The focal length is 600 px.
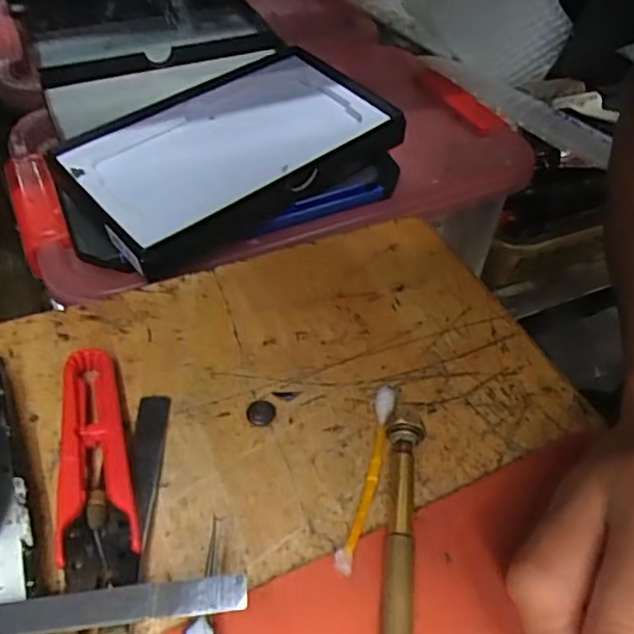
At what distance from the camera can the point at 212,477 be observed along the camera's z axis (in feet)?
0.683

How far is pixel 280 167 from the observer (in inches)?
13.01

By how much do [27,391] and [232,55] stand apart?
0.309m

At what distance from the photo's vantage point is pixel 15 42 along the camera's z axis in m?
0.477

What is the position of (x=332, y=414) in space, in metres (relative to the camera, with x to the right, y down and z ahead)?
(0.006, 0.037, 0.227)

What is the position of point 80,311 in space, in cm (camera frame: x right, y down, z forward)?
(-10.1, -0.2, 25.7)

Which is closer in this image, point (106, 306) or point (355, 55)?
point (106, 306)

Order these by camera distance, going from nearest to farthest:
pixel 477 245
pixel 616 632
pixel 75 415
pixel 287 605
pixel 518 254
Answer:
1. pixel 616 632
2. pixel 287 605
3. pixel 75 415
4. pixel 477 245
5. pixel 518 254

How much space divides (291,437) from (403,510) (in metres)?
0.051

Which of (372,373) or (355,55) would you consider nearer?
(372,373)

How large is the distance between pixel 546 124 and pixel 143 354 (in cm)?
34.5

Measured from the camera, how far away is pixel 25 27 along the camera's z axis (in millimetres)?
467

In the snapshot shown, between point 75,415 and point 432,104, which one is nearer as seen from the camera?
point 75,415

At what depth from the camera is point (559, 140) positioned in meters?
0.440

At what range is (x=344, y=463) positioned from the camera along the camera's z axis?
0.214 meters

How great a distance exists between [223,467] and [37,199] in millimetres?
220

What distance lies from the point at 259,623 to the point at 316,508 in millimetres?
41

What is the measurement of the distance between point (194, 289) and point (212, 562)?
0.395 feet

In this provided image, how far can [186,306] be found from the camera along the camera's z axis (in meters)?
0.261

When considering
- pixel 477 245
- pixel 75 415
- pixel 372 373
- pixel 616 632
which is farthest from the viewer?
pixel 477 245

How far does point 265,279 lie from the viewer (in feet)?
0.900

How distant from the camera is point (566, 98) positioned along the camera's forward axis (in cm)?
53.3

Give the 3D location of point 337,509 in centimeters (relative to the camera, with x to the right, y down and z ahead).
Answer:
(0.7, 6.4, 20.1)
